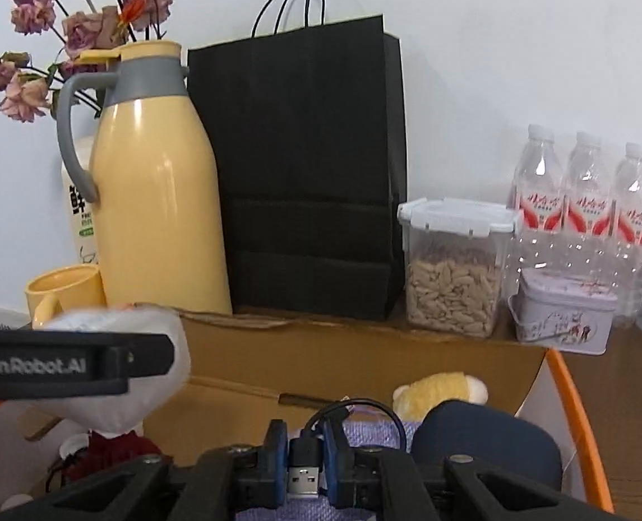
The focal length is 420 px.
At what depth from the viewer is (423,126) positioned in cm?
49.7

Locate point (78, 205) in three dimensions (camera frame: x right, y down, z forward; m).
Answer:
(-0.312, -0.084, 0.478)

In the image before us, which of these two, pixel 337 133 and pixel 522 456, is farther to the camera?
pixel 337 133

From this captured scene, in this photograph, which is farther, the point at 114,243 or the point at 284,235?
the point at 284,235

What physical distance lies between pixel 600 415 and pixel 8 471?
1.448ft

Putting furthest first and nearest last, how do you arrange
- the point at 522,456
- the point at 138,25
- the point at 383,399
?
1. the point at 138,25
2. the point at 383,399
3. the point at 522,456

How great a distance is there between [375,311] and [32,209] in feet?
2.667

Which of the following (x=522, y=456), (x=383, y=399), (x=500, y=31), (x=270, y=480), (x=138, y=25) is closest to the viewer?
(x=270, y=480)

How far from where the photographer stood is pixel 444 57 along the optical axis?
1.515 feet

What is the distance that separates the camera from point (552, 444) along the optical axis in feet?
0.501

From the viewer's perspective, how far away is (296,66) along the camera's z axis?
1.380 feet

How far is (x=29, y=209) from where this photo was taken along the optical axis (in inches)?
31.23

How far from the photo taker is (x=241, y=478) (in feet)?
0.273

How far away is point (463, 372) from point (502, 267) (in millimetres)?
160

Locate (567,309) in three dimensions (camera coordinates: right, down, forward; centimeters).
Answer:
(24.6, 3.9, 36.2)

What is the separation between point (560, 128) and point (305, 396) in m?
0.428

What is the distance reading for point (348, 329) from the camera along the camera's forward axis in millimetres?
277

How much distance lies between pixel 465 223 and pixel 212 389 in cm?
26.7

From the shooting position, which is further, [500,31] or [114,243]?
[500,31]

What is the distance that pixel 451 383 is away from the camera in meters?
0.232

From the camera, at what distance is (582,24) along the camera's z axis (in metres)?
0.383

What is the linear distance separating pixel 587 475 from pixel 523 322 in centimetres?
27.2

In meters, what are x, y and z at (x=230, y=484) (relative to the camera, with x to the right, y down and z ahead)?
(-0.019, 0.045, 0.075)
